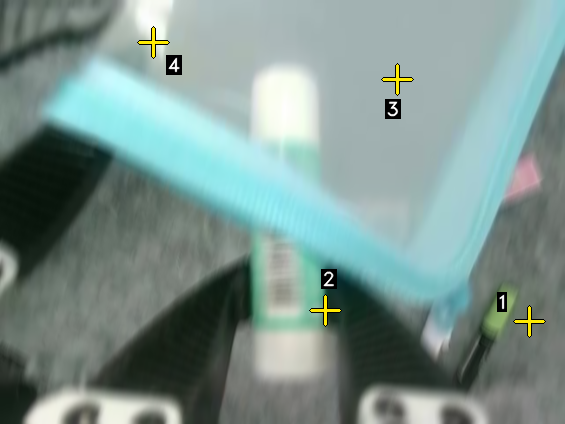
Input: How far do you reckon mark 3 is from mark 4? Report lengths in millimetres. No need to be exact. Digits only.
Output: 115
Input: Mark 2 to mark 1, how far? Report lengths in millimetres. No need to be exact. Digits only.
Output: 184
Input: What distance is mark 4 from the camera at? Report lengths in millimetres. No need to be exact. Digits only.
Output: 182
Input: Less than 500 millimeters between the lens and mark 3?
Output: Yes.
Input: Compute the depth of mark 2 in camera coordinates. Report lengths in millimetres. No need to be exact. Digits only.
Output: 115
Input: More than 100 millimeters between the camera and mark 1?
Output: Yes.
